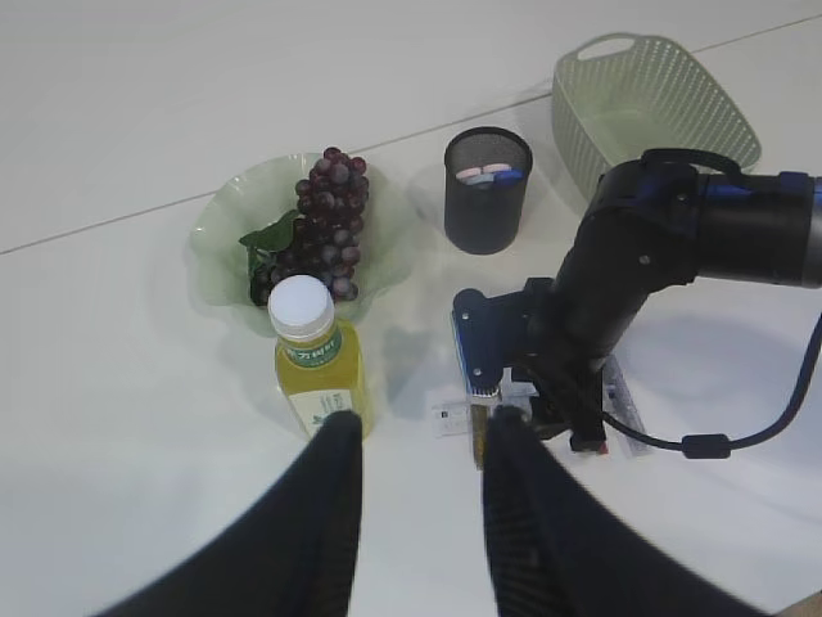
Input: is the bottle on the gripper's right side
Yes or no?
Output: No
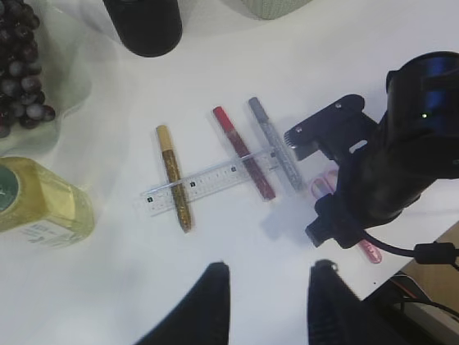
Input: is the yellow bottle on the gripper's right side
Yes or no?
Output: No
